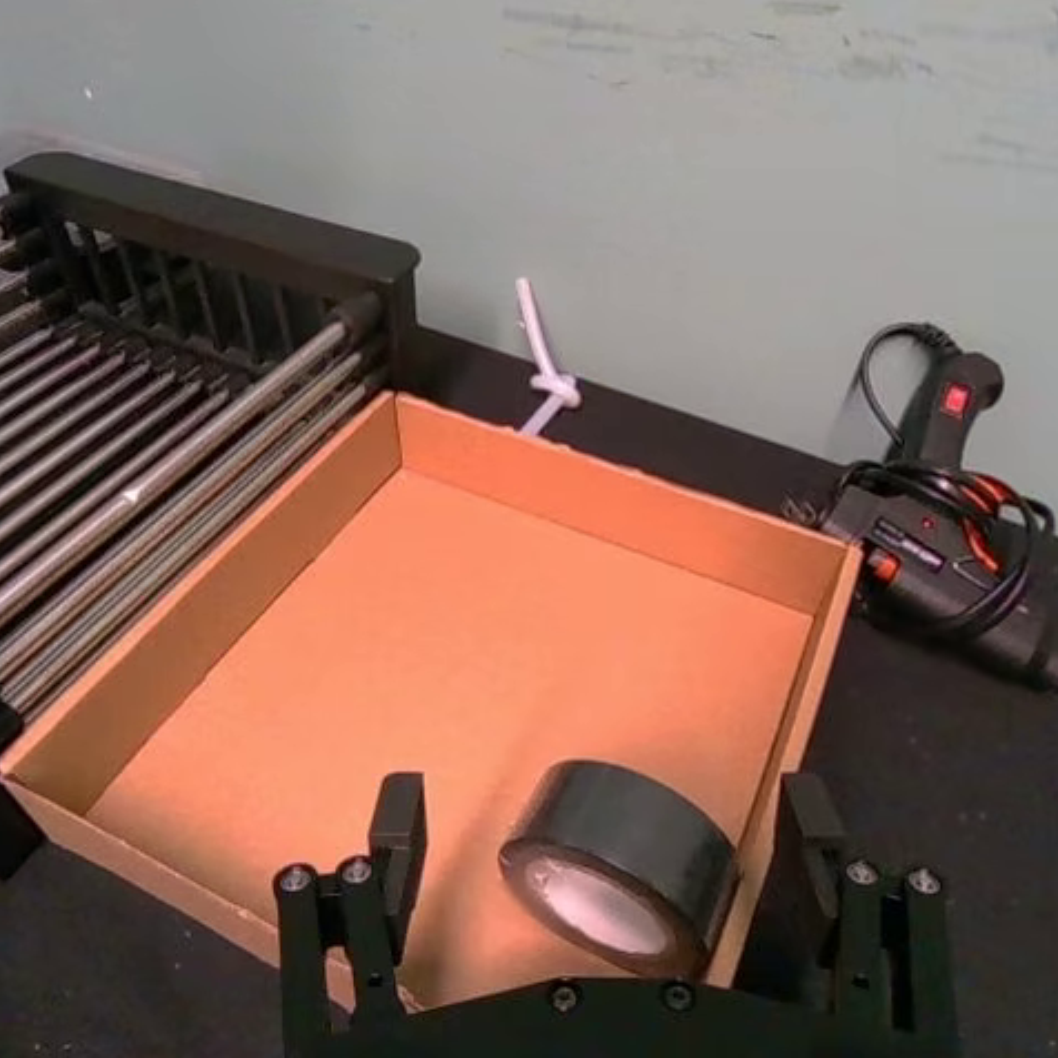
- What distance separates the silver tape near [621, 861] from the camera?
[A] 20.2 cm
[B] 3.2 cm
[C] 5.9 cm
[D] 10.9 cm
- A
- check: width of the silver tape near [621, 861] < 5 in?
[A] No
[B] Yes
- B
